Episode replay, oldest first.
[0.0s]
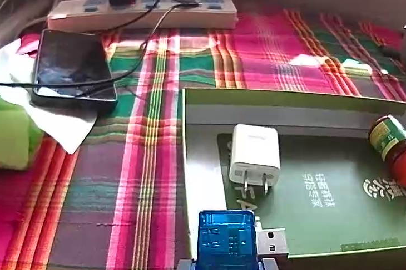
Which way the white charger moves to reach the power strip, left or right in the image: left.
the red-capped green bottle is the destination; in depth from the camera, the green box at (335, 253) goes farther
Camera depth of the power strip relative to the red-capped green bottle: farther.
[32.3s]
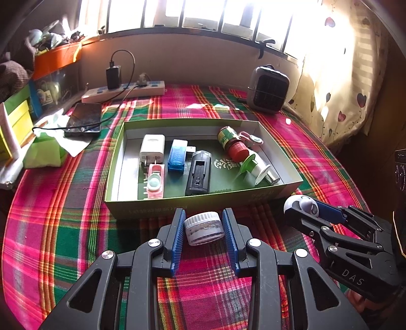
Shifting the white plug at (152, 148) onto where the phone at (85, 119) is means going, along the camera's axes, 16.9 centimetres left, 7.5 centimetres up and 3.6 centimetres forward.
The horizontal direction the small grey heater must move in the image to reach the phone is left.
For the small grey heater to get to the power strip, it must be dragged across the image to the left.
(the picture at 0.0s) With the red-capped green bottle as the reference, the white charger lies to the left in the picture.
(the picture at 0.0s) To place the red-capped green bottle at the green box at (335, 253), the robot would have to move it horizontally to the left in the image.
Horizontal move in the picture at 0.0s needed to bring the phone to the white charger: right.
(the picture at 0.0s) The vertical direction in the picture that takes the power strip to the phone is down.
